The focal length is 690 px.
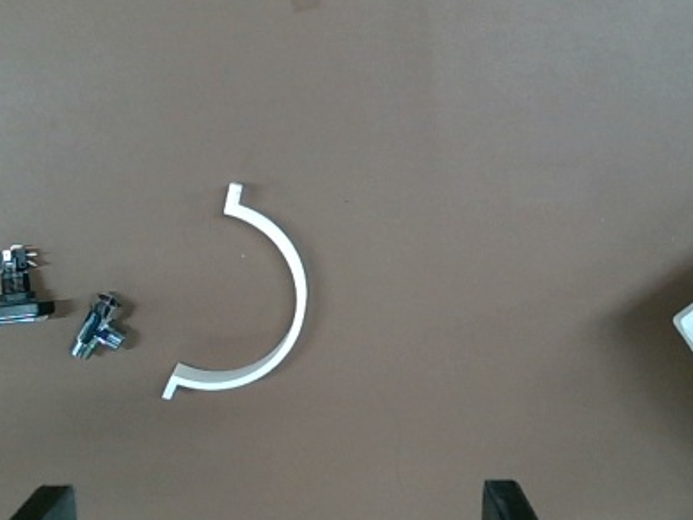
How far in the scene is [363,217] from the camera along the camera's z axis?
588 millimetres

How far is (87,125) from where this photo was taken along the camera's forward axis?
22.47 inches

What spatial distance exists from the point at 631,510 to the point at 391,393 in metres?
0.246

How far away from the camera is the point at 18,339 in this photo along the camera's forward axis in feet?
1.977

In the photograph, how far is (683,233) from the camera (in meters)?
0.595

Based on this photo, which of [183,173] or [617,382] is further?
[617,382]

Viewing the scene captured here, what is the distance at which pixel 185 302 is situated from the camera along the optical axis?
599mm

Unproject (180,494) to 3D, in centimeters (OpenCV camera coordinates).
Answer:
(-15.2, 21.4, 63.0)

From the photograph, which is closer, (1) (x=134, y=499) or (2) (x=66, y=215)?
(2) (x=66, y=215)

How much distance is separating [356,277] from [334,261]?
0.91 inches

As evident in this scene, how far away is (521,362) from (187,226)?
1.033ft

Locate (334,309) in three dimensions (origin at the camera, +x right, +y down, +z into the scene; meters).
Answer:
(-0.010, 0.043, 0.602)

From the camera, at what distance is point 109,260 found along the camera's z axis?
592 mm

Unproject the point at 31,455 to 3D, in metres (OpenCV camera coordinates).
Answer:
(-0.287, 0.178, 0.621)

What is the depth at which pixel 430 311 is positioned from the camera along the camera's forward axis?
23.77 inches

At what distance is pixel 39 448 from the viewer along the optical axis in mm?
620

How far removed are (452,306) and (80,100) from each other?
362 mm

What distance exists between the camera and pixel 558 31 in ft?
1.849

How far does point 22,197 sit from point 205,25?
216 mm

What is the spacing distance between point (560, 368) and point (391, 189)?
218 millimetres
